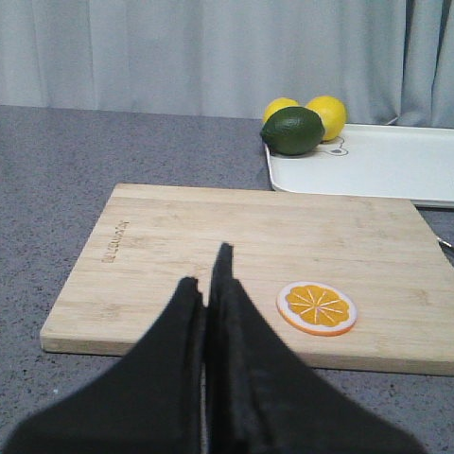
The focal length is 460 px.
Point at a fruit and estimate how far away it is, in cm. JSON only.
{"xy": [292, 131], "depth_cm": 62.4}
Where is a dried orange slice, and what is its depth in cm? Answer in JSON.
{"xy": [315, 307], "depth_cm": 34.4}
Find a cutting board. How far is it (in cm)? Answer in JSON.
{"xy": [372, 248], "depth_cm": 42.6}
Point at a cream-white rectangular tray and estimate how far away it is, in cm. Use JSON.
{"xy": [428, 165], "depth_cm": 64.4}
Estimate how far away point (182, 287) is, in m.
0.116
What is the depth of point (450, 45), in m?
0.748
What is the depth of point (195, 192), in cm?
51.1
